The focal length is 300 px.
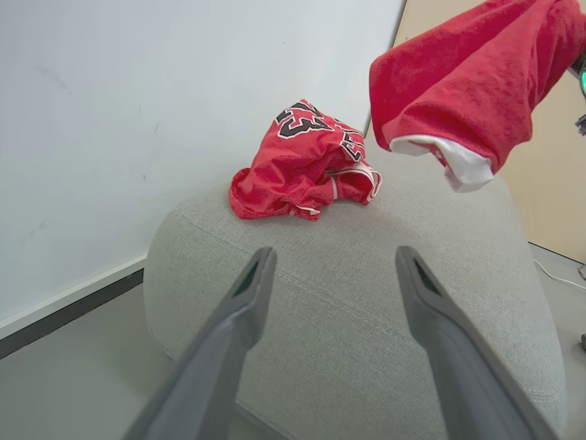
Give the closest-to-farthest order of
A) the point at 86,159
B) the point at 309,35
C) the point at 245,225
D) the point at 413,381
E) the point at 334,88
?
the point at 413,381, the point at 245,225, the point at 86,159, the point at 309,35, the point at 334,88

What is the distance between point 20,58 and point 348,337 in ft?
1.62

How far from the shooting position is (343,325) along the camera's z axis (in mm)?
300

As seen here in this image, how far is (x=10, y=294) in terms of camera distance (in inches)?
18.46

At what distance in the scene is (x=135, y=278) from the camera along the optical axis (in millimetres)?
662

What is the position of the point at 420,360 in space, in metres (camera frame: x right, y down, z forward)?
(0.118, 0.132, 0.272)

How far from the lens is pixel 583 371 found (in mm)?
728

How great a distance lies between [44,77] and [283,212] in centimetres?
35.0

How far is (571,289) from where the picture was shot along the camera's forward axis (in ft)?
3.42

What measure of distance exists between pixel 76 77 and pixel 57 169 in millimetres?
134

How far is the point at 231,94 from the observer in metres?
0.69

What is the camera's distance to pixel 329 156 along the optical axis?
377mm

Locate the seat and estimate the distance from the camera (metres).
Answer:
(333,342), 0.300 metres

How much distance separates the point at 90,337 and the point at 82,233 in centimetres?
18.1

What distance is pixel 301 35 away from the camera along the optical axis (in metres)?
0.80

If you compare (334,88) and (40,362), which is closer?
(40,362)

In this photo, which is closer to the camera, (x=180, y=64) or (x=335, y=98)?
(x=180, y=64)

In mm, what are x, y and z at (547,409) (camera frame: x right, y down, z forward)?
(226, 170, 241)
